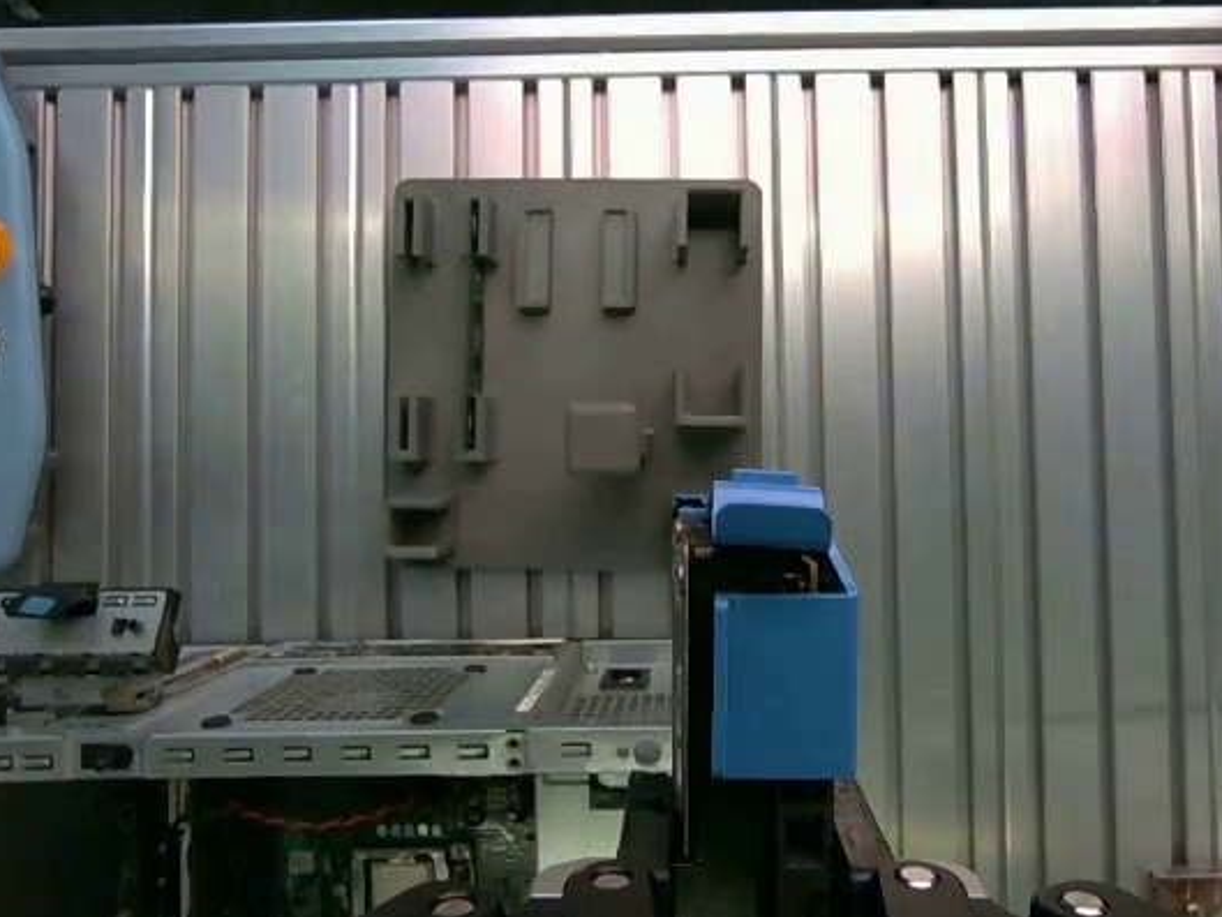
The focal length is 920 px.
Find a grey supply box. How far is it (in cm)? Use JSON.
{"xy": [576, 322], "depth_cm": 50.7}
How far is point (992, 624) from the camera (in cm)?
51.1
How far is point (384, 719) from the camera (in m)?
0.35
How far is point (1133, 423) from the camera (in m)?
0.52
